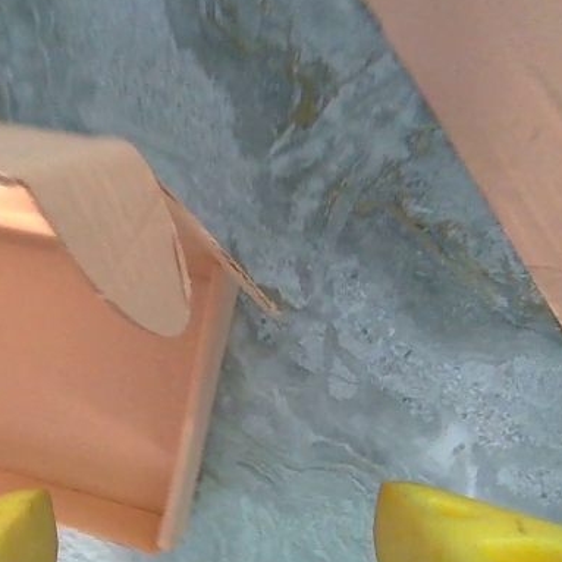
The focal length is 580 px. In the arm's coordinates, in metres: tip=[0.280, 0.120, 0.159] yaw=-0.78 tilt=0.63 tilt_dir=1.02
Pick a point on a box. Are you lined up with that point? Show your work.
Box: at (28, 317)
Going straight down, the gripper lands at: (273, 440)
Gap right in the image: about -0.105 m
Gap up in the image: about 0.054 m
Image right, in the arm's axes = (cos(yaw), sin(yaw)) = (cos(-0.78), sin(-0.78)) = (0.711, -0.703)
Image up, in the arm's axes = (-sin(yaw), cos(yaw)) = (0.703, 0.711)
Move = gap right * image right + gap up * image up = -0.105 * (0.711, -0.703) + 0.054 * (0.703, 0.711) = (-0.037, 0.112) m
Goal = tip + move = (0.280, 0.120) + (-0.037, 0.112) = (0.243, 0.232) m
Distance to move = sqrt((-0.037)^2 + 0.112^2) = 0.118 m
Lined up (within 0.02 m)? 0.118 >= 0.02, so no
